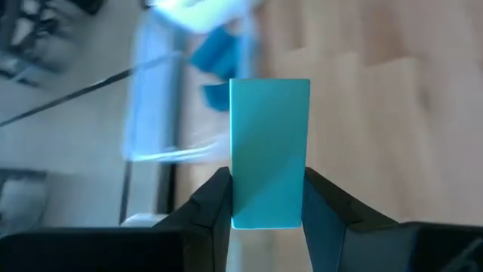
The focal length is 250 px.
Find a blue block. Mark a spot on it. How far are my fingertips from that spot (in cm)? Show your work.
Where the fingertips would meet: at (266, 181), depth ~ 11.0 cm
Blue block: at (269, 101), depth ~ 8.8 cm
Forward = object depth - fingertip depth = 8.8 - 11.0 = -2.2 cm
Right of the fingertips ~ -0.1 cm
Down from the fingertips ~ -3.2 cm
Distance = sqrt(forward**2 + right**2 + down**2) = sqrt((-2.2)**2 + (-0.1)**2 + (-3.2)**2) = 3.9 cm
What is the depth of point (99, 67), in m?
2.259
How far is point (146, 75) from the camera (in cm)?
30.4
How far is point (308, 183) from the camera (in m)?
0.090
